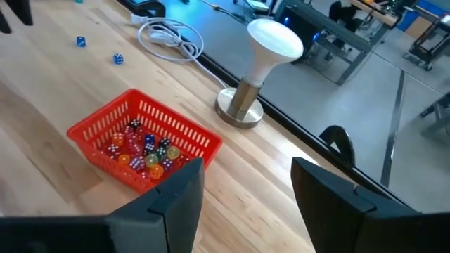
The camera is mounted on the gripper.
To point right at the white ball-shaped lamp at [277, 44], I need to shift 0.06 m right and 0.05 m up.
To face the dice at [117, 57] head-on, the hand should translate 0.22 m left and 0.03 m up.
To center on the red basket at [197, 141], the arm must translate left.
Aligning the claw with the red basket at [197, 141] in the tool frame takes 0.06 m left and 0.08 m down.
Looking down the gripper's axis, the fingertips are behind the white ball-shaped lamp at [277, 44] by 0.27 m.
